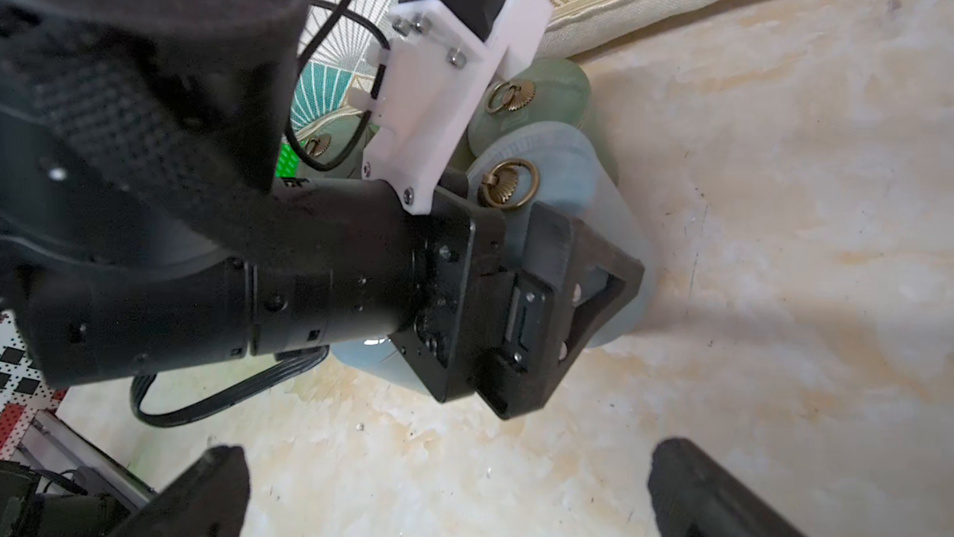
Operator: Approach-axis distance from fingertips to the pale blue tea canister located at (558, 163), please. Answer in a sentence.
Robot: For the fingertips to be even with the pale blue tea canister located at (558, 163), the arm must advance 11.5 cm.
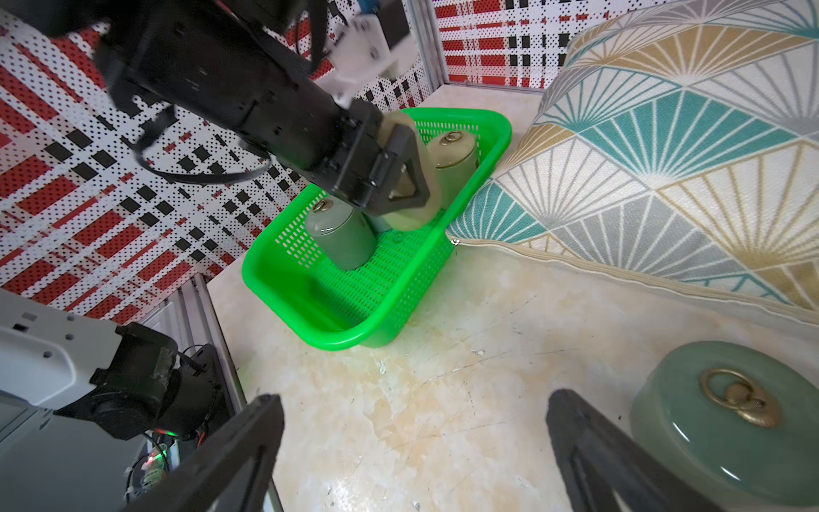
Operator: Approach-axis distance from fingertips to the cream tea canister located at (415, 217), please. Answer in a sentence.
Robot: For the fingertips to be even with the cream tea canister located at (415, 217), the arm must advance 21.0 cm.
